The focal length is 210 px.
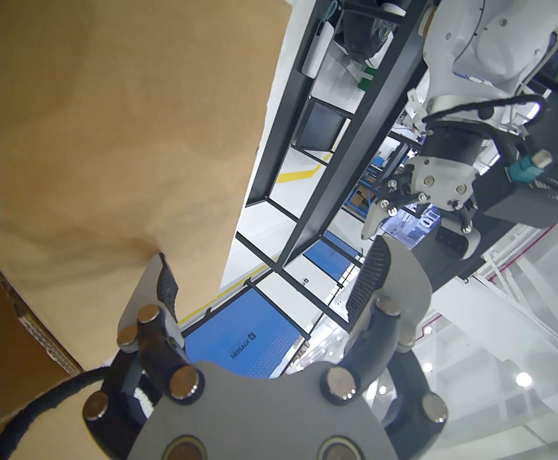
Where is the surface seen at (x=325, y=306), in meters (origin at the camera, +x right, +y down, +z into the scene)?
(0.191, 0.257, 0.710)

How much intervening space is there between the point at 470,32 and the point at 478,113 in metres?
0.083

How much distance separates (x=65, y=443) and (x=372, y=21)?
52.60 inches

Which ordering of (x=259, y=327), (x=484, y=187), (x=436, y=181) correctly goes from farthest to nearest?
(x=259, y=327) > (x=436, y=181) > (x=484, y=187)

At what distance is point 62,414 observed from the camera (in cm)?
14.5

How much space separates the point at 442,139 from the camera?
204mm

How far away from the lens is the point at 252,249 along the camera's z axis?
85.9 cm

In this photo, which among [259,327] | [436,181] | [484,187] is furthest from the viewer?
[259,327]

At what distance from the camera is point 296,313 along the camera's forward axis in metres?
2.811

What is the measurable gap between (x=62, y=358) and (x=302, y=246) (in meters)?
0.741

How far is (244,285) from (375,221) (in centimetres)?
280.4

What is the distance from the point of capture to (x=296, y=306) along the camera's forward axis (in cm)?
288.3

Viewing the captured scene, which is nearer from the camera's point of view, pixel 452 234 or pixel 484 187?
pixel 484 187

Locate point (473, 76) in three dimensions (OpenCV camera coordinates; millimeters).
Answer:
(202, -154, 179)

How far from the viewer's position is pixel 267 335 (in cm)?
246.9

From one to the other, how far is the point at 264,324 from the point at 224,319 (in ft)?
1.598

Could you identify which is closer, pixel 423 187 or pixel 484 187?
pixel 484 187

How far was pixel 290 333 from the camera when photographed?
8.468 ft

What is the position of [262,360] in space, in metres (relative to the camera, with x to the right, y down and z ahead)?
(-0.068, 1.369, 2.240)

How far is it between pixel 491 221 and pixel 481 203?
0.378 metres

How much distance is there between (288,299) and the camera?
291.7 cm

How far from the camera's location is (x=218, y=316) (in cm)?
243.7
